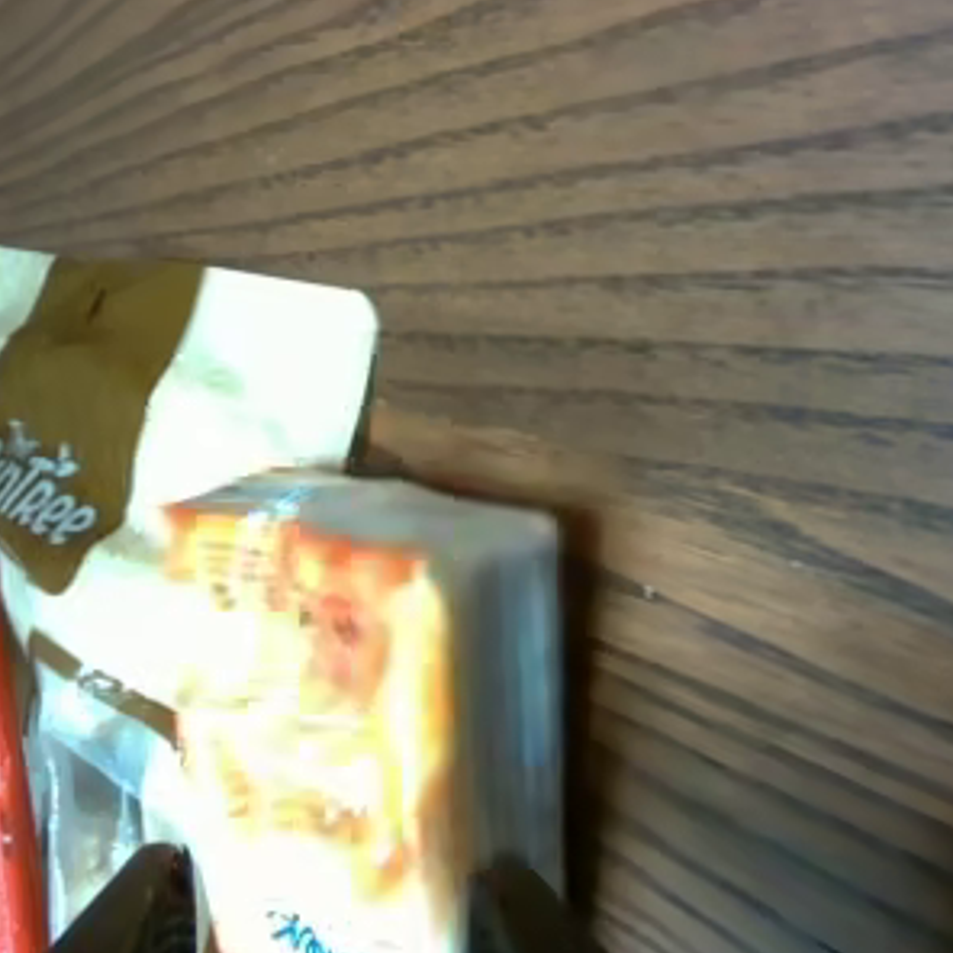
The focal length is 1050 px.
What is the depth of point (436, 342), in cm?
14.6
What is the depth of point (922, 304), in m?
0.10
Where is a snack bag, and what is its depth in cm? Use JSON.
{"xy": [368, 616], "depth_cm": 11.6}
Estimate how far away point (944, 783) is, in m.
0.10
